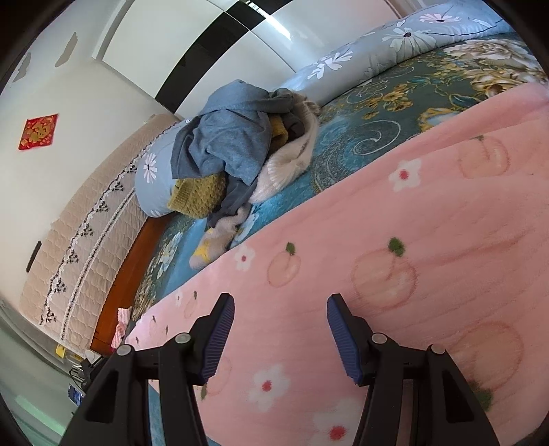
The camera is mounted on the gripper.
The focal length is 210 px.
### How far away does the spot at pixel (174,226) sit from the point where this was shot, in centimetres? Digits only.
89.4

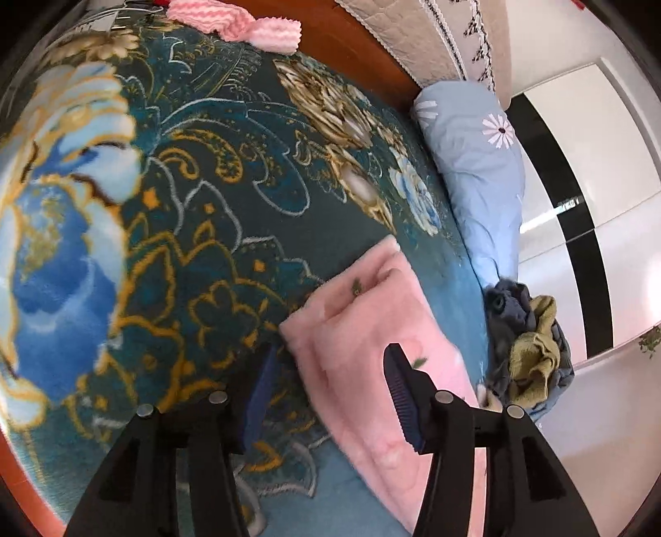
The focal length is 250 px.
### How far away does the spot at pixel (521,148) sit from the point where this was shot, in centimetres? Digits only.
116.1

